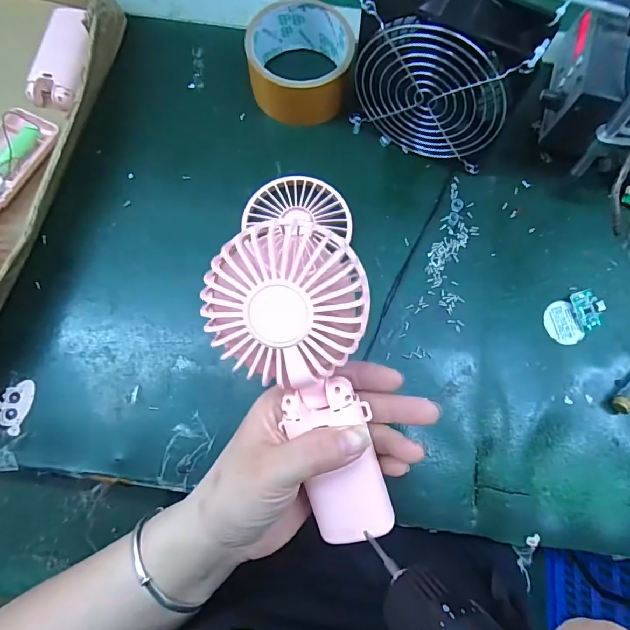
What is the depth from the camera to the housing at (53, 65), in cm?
38.4
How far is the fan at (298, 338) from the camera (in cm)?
22.8
